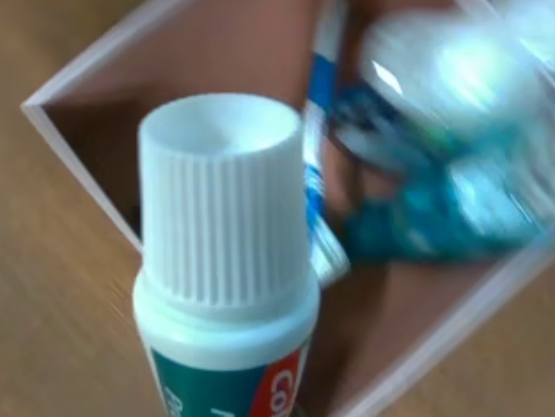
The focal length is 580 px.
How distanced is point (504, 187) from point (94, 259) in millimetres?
217

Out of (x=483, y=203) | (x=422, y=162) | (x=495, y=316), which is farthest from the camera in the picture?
(x=495, y=316)

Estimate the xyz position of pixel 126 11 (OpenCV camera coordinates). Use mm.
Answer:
(-92, -120, 345)

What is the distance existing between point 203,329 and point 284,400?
0.015 metres

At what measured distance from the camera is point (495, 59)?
0.721 feet

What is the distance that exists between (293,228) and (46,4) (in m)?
0.335

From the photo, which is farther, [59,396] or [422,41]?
[59,396]

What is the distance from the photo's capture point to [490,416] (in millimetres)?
347

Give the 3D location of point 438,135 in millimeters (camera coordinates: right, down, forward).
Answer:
(69, -31, 260)

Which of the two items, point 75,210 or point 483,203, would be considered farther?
point 75,210

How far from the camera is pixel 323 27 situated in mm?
358

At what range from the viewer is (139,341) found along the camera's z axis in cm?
32.0

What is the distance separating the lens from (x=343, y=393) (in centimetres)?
27.9

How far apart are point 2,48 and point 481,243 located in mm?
283

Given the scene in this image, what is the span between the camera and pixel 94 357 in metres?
0.314

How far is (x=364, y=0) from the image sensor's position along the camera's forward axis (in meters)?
0.337

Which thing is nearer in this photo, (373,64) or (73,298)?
(373,64)

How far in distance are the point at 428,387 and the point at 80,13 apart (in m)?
0.304

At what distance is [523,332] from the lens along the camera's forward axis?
35.8 centimetres

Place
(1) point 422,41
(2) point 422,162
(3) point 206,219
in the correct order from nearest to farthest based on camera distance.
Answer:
(3) point 206,219 → (1) point 422,41 → (2) point 422,162

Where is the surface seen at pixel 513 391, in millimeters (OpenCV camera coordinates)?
(138, 108, 352)

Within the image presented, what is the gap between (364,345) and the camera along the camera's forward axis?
334mm

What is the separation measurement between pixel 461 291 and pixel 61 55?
259 millimetres
